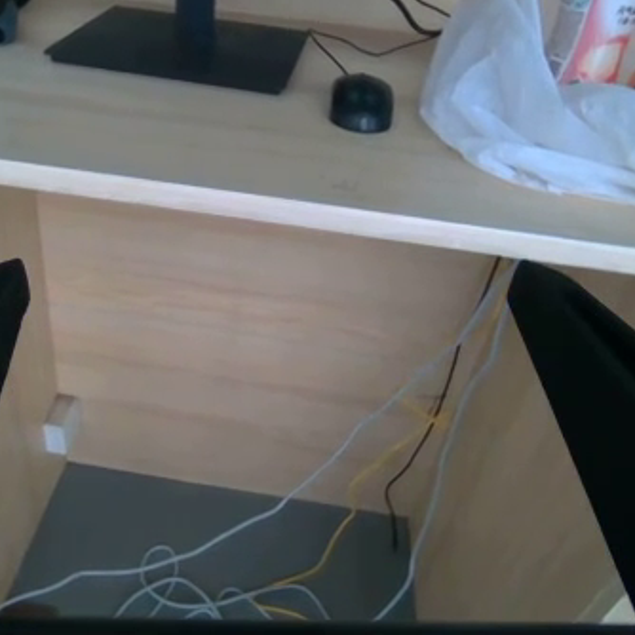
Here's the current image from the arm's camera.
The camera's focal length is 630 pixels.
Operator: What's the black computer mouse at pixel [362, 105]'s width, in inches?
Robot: The width across the black computer mouse at pixel [362, 105] works out to 2.0 in.
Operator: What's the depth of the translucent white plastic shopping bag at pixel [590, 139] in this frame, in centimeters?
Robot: Relative to the camera, the translucent white plastic shopping bag at pixel [590, 139] sits at a depth of 42.5 cm.
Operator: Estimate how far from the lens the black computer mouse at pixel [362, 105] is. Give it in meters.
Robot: The black computer mouse at pixel [362, 105] appears at a camera distance of 0.511 m.
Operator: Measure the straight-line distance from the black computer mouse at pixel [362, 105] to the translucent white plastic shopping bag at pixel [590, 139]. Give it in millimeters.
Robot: The straight-line distance between the black computer mouse at pixel [362, 105] and the translucent white plastic shopping bag at pixel [590, 139] is 169 mm.
